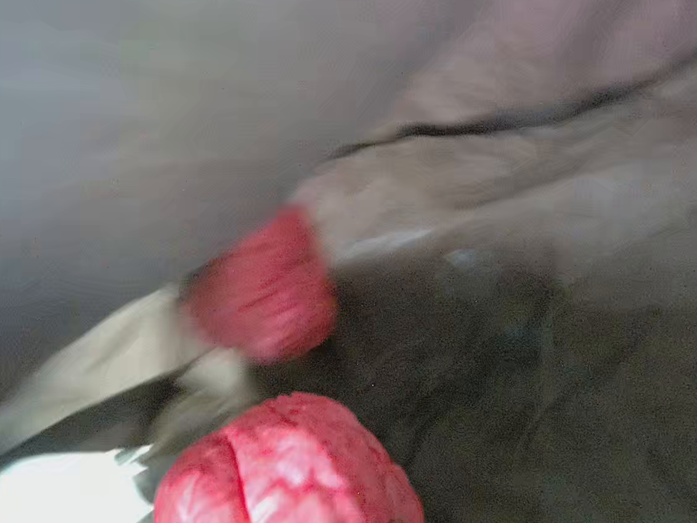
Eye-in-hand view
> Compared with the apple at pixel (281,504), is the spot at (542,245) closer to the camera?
Nope.
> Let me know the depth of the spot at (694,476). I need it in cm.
14.0 centimeters.
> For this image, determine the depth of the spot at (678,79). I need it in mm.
196 millimeters.
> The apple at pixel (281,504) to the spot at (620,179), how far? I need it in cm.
18.1 centimeters.
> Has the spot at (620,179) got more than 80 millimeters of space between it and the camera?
Yep.
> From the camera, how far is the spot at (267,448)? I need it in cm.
8.1 centimeters.
